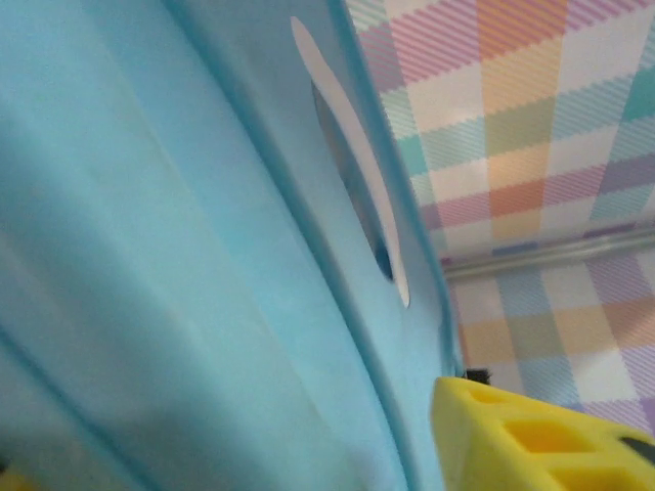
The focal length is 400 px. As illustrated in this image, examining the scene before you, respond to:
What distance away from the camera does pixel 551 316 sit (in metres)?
0.796

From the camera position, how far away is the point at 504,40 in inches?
17.42

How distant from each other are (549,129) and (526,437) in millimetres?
595

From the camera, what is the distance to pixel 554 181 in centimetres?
65.5

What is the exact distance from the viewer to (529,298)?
828mm

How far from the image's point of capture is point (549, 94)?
506mm

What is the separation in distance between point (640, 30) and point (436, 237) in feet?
1.464

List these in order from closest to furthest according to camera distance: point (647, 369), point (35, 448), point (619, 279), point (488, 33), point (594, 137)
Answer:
1. point (35, 448)
2. point (488, 33)
3. point (594, 137)
4. point (647, 369)
5. point (619, 279)

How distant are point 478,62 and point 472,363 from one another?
0.584 metres

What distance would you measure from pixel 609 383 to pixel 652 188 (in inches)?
13.67

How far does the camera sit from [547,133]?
56.2cm

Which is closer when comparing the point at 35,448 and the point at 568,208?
the point at 35,448

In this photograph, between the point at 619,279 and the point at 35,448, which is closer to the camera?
the point at 35,448

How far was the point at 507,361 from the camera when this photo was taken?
78.9cm

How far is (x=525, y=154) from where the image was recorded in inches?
23.68

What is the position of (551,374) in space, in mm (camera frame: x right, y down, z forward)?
(432, 241, 750)

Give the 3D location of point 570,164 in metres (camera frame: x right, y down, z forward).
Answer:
(0.386, -0.128, 0.618)

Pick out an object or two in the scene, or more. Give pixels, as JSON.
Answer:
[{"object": "glossy blue sheet", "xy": [206, 257]}]
